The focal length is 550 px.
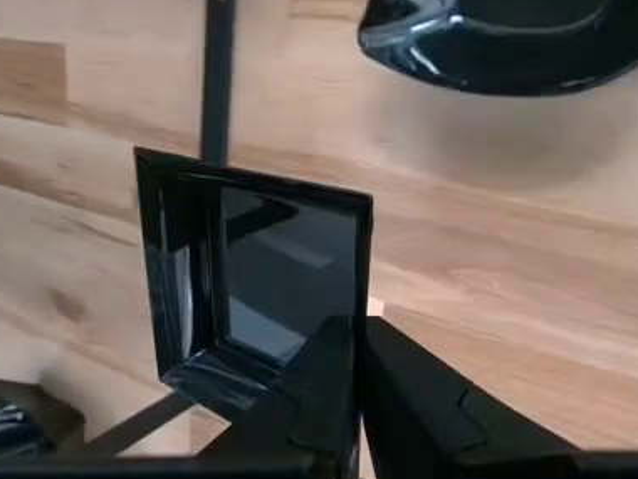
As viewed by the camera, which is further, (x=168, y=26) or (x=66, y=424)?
(x=66, y=424)

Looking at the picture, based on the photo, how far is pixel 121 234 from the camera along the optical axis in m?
0.291

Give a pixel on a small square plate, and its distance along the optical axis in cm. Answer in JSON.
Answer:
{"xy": [257, 283], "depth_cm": 13.2}

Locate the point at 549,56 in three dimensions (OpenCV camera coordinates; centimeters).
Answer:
(6.6, -5.2, 15.7)

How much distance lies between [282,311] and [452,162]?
0.321 feet

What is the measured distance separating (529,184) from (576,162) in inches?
0.63

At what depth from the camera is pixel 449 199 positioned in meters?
0.200

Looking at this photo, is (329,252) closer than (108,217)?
Yes

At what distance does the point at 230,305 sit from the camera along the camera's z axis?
13.9 cm

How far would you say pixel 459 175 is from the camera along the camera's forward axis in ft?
0.644

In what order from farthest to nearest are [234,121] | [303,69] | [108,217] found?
[108,217] → [234,121] → [303,69]

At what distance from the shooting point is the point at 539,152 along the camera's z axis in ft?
0.596

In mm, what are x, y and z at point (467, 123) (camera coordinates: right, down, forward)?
(52, -40, 191)

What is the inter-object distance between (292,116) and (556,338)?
13.1cm

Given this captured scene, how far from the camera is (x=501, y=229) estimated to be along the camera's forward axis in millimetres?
193

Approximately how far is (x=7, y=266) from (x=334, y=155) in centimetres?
25.5

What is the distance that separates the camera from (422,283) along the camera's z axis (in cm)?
21.2

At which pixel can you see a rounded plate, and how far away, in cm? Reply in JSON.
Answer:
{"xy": [534, 9], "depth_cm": 16.0}

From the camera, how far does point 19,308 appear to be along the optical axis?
0.357 m
